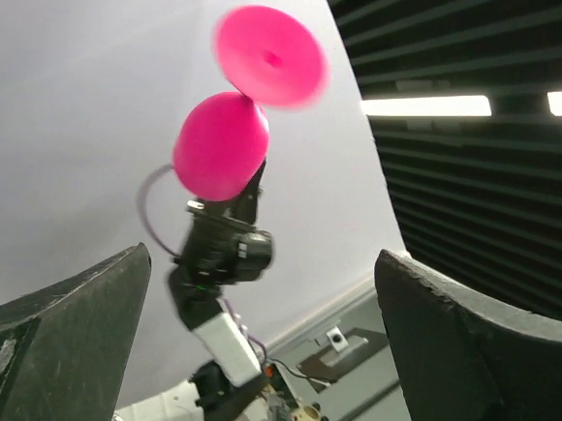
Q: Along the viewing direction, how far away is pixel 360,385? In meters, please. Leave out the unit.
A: 3.59
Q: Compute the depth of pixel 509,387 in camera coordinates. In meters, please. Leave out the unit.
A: 0.07
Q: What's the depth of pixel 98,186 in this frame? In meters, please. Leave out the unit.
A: 0.76
